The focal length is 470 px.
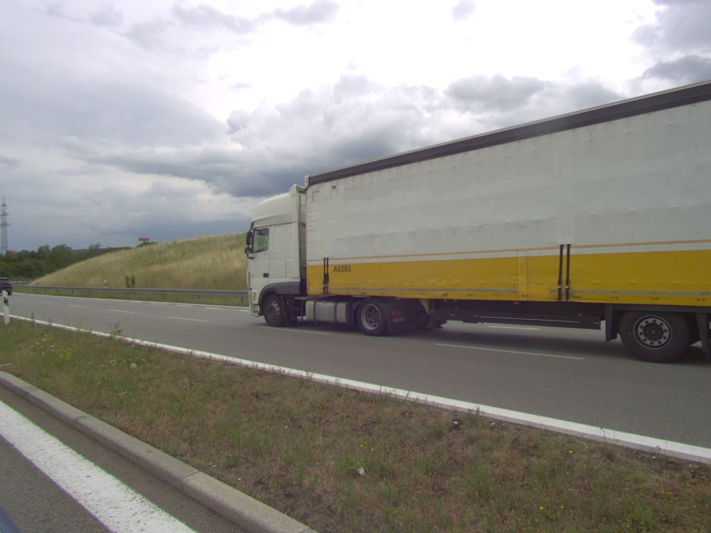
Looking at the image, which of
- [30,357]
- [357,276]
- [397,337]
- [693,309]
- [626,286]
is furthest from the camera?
[357,276]

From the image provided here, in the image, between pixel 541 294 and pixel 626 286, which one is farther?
pixel 541 294

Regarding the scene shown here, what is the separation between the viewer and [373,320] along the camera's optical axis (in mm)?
11163

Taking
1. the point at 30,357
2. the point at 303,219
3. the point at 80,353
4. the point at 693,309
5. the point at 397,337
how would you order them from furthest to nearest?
the point at 303,219 > the point at 397,337 > the point at 80,353 > the point at 30,357 > the point at 693,309

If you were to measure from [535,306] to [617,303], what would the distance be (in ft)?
4.65

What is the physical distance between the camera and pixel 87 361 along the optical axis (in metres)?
8.60

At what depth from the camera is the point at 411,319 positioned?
1032cm

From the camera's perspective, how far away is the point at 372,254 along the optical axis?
36.1ft

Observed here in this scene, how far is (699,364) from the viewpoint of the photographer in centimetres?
697

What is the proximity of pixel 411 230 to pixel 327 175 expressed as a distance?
304 centimetres

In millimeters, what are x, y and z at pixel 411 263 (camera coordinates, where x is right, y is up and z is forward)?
(1215, 55, 10202)

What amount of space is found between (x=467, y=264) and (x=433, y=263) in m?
0.78

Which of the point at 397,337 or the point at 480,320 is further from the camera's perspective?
the point at 397,337

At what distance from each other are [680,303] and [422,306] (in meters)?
4.66

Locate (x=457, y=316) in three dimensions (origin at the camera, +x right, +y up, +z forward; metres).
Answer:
(2.34, -1.12, 10.77)

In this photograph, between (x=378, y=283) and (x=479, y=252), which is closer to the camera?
(x=479, y=252)

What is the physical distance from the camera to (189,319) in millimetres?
17387

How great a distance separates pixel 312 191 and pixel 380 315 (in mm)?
3775

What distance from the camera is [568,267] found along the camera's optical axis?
26.4ft

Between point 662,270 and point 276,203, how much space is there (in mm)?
9675

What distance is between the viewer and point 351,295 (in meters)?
11.5

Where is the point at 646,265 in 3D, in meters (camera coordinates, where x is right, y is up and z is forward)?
(4.46, 0.02, 7.25)

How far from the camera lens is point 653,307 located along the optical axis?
300 inches
